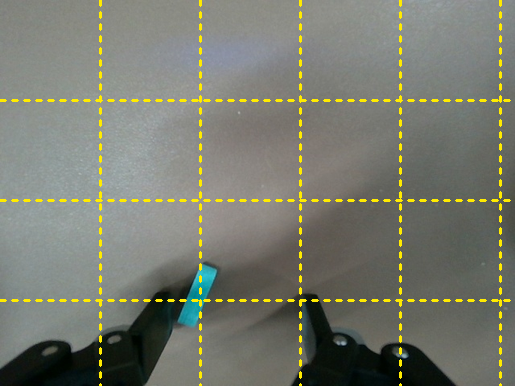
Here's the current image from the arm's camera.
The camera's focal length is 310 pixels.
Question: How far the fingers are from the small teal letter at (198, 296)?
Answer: Around 1.3 in

